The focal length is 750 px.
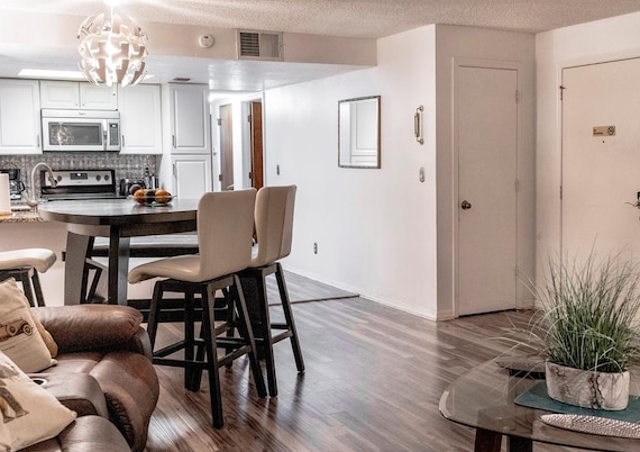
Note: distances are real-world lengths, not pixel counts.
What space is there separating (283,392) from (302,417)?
413 millimetres

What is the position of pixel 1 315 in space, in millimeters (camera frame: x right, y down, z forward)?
(-1142, 320, 2702)

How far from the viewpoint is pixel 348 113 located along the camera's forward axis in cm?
706

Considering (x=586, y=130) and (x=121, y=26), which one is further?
(x=586, y=130)

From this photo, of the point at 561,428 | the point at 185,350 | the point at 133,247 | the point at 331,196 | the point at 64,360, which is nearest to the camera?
the point at 561,428

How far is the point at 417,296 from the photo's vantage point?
20.1 feet

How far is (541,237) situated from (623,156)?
3.44 feet

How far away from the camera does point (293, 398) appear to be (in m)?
4.01

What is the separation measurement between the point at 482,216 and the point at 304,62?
6.36 ft

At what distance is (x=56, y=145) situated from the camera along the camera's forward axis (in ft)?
25.9

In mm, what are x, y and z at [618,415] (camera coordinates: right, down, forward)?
(907, 576, 2271)

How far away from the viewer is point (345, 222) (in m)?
7.24

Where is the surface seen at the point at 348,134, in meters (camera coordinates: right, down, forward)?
(0.27, -0.86, 7.05)

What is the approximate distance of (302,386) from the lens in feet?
13.9

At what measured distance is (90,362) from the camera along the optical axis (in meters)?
2.92

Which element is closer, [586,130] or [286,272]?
[586,130]

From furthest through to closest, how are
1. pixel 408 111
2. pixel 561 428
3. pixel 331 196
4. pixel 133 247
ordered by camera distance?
pixel 331 196 > pixel 408 111 > pixel 133 247 > pixel 561 428

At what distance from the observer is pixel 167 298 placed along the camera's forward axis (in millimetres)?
5380

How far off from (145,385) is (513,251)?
4020mm

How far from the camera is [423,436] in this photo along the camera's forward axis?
11.3 feet

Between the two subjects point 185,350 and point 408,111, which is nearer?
point 185,350

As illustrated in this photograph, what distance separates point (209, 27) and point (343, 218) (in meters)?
2.32

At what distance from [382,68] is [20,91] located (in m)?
3.79
